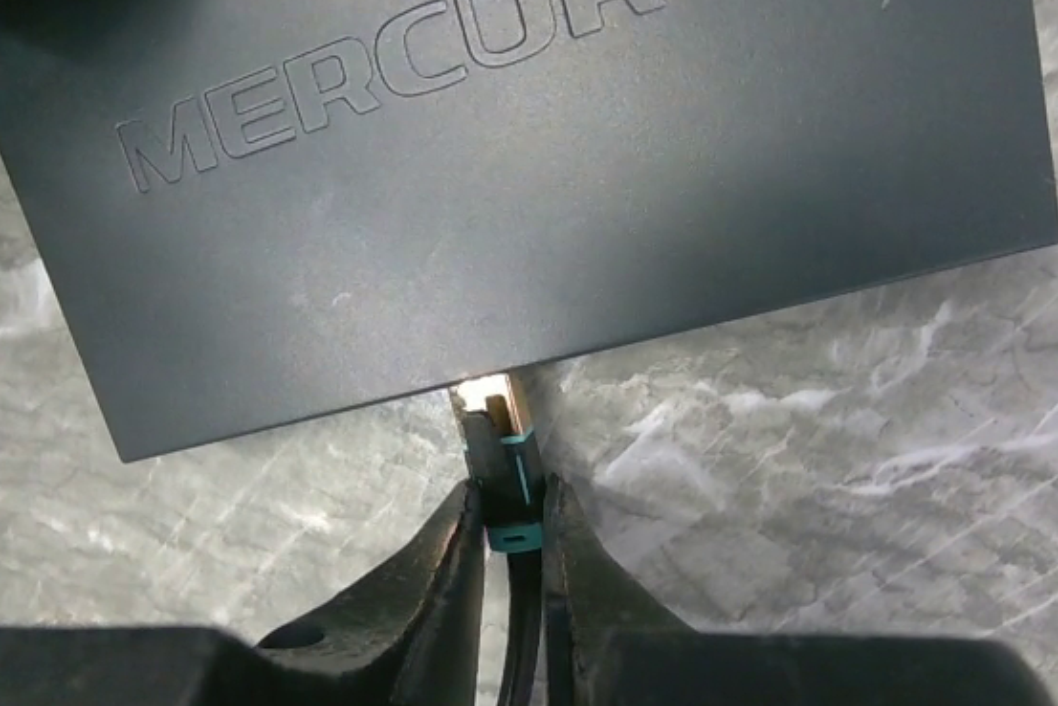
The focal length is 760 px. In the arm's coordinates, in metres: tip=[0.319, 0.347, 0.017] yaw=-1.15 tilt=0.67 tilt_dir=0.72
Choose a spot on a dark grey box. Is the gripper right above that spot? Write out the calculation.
Dark grey box: pixel (324, 182)
Where the gripper would land: (513, 501)
Gap right in the image ~ -0.024 m
Gap up in the image ~ 0.060 m
Image right, in the arm's axes = (cos(yaw), sin(yaw)) = (cos(-1.15), sin(-1.15)) = (0.408, -0.913)
Image up, in the arm's axes = (-sin(yaw), cos(yaw)) = (0.913, 0.408)
Move = gap right * image right + gap up * image up = -0.024 * (0.408, -0.913) + 0.060 * (0.913, 0.408) = (0.045, 0.046) m
Goal = tip + move = (0.319, 0.347) + (0.045, 0.046) = (0.364, 0.393) m
Distance to move = sqrt(0.045**2 + 0.046**2) = 0.064 m
Lined up (within 0.02 m)? 0.064 >= 0.02, so no
